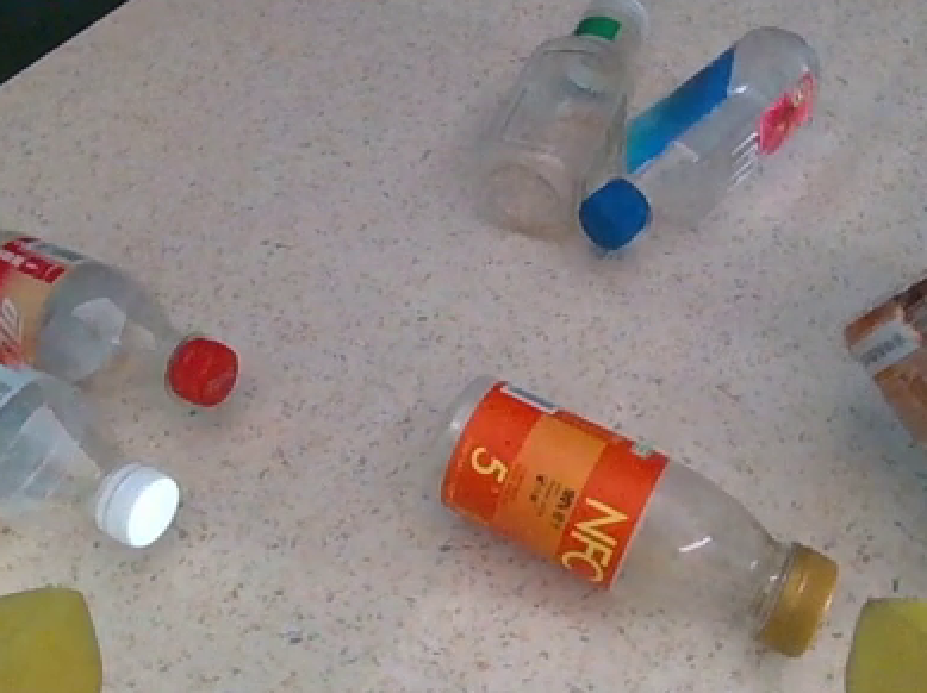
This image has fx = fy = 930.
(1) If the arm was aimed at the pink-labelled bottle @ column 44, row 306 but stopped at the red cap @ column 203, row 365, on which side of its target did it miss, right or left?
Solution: right
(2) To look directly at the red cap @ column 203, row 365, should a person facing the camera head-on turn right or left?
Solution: right
